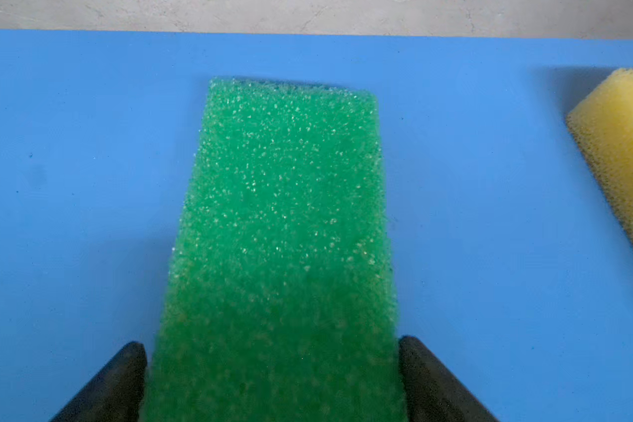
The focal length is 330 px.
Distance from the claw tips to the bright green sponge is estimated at 0.03 m.
